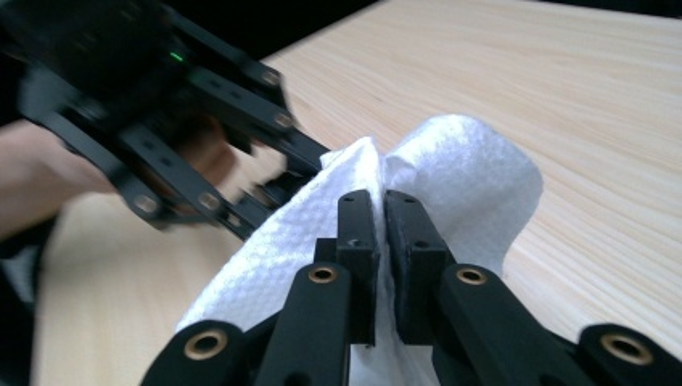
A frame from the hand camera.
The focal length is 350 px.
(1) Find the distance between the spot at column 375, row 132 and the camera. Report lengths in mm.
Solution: About 320 millimetres
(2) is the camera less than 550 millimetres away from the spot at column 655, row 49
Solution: Yes
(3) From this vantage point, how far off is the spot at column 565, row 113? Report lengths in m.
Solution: About 0.277 metres
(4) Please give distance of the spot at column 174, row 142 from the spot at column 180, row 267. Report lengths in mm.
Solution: About 130 millimetres
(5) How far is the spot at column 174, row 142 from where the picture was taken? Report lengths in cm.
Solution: About 16.8 centimetres
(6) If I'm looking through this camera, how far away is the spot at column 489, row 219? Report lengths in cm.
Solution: About 13.0 centimetres
